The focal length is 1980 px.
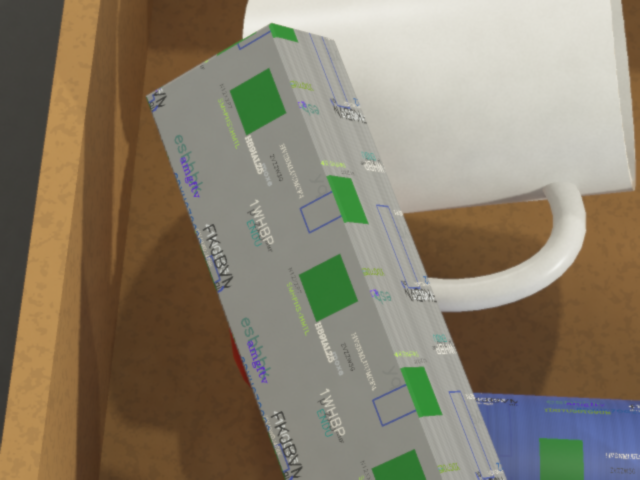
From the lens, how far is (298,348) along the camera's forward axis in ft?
1.751

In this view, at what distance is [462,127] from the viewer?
0.596 m

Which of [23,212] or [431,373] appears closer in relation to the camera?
[431,373]

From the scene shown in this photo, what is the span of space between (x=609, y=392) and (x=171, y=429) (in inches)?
5.79

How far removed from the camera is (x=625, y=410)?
58.6cm

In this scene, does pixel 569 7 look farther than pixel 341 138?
Yes

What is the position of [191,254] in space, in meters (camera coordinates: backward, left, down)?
(-0.692, 0.045, 0.005)

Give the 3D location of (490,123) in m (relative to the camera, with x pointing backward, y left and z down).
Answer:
(-0.594, -0.051, -0.035)

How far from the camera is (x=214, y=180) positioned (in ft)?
1.802

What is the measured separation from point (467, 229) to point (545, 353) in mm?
55

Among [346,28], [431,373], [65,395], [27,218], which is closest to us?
[431,373]

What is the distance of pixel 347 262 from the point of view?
52.8 centimetres

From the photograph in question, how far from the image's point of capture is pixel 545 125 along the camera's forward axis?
23.29 inches

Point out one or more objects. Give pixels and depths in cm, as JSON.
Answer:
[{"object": "mug", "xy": [486, 110], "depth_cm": 59.3}]

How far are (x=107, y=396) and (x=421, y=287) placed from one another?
155mm

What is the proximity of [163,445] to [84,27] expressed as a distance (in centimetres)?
14.6

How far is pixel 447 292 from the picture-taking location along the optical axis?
603 millimetres

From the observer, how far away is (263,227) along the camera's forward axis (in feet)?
1.775
